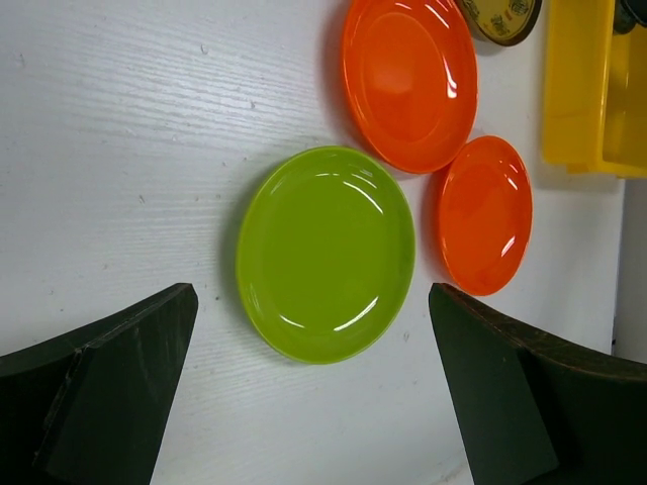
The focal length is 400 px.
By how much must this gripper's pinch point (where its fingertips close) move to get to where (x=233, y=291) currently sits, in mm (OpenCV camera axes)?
(-53, 11, 100)

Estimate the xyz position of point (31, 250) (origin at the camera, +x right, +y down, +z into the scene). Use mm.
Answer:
(-142, 1, 188)

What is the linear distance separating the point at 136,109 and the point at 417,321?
268mm

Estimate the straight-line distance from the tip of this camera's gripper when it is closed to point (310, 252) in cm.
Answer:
12.7

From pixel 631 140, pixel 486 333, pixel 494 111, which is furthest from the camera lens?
pixel 631 140

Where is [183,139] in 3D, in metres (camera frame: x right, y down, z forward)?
(-0.081, -0.062, 0.225)

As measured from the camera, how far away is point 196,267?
235 mm

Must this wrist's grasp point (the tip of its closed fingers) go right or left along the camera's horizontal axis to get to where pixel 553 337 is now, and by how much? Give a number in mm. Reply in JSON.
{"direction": "right", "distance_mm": 59}

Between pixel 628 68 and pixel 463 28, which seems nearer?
pixel 463 28

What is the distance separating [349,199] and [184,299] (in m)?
0.172

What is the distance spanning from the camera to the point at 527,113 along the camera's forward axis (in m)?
0.425

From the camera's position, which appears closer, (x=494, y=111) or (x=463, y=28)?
(x=463, y=28)

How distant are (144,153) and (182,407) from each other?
0.494 ft

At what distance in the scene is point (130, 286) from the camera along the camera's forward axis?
0.706ft

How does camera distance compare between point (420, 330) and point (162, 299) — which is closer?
point (162, 299)

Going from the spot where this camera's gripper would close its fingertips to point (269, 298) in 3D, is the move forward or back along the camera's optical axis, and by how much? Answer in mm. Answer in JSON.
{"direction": "forward", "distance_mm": 109}

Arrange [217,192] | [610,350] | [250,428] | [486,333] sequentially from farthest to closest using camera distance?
[610,350], [250,428], [217,192], [486,333]

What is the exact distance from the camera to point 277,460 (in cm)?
28.0

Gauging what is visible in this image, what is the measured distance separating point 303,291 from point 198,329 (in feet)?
0.242

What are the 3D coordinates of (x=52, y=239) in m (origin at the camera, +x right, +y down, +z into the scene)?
(-0.135, -0.004, 0.193)

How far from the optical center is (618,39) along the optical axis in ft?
1.730

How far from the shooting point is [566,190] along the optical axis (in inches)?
19.28

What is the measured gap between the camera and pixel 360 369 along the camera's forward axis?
0.317 metres

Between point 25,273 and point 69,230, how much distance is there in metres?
0.027

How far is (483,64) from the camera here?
374 mm

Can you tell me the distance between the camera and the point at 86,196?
0.199 m

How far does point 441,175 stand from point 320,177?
0.131 metres
